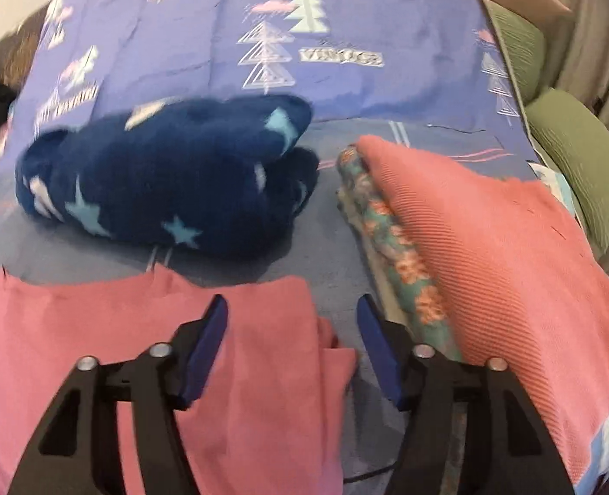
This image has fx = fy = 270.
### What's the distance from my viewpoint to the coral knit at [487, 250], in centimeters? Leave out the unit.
8.9

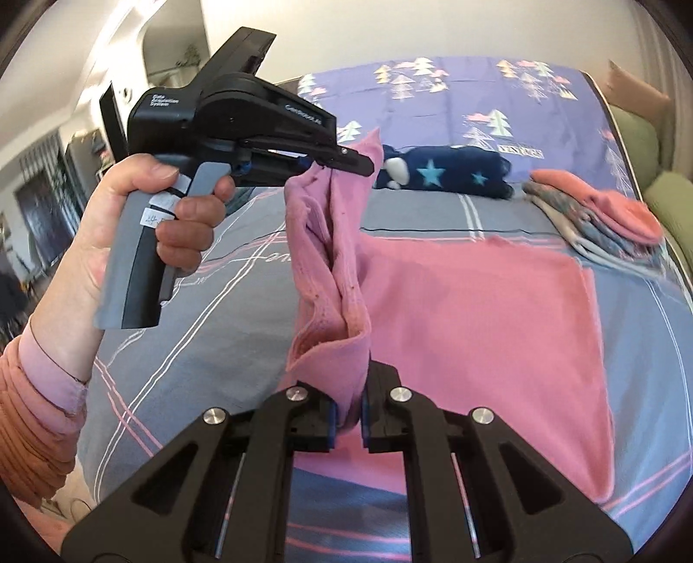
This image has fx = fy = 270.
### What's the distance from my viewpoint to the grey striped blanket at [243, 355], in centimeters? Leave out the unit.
22.6

